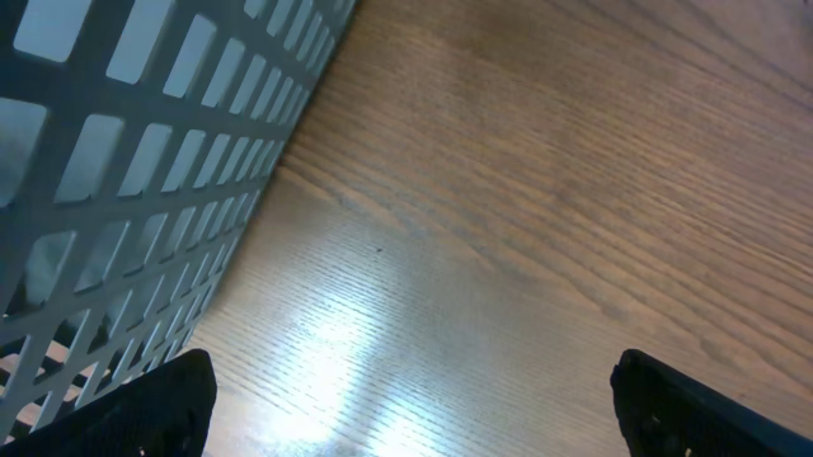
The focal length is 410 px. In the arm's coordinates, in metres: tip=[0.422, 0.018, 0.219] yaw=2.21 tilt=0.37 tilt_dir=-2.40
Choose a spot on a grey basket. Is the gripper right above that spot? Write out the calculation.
Grey basket: at (156, 88)
Where the gripper would land: (419, 247)
Offset right in the image ~ -0.076 m
Offset up in the image ~ 0.072 m
Image right, in the arm's axes = (cos(yaw), sin(yaw)) = (cos(2.21), sin(2.21)) = (-0.597, 0.803)
Image up, in the arm's axes = (-sin(yaw), cos(yaw)) = (-0.803, -0.597)
Move = offset right * image right + offset up * image up = -0.076 * (-0.597, 0.803) + 0.072 * (-0.803, -0.597) = (-0.012, -0.104) m
New position = tip + move = (0.422, 0.018) + (-0.012, -0.104) = (0.410, -0.086) m
Length of the move = sqrt((-0.012)**2 + (-0.104)**2) = 0.105 m
Lined up (within 0.02 m)? 0.105 >= 0.02, so no
